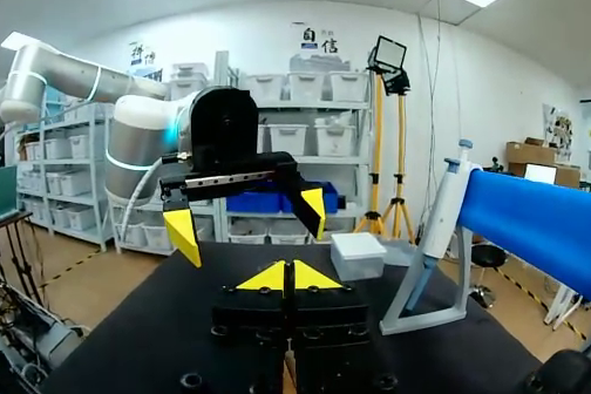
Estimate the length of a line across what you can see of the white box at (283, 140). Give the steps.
Actual size ≈ 24.5 cm
Opposite edges: (271, 140), (304, 140)
Size in pixels = 304 - 271 = 33 px
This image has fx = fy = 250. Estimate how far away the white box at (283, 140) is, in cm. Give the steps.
Distance = focal length · actual size / size in pixels = 250 · 24.5 / 33 = 185.6 cm
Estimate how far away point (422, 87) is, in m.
2.249
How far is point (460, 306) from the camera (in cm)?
30.7
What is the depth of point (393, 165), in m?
2.319
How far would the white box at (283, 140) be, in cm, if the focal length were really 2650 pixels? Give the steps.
Distance = focal length · actual size / size in pixels = 2650 · 24.5 / 33 = 1967.4 cm
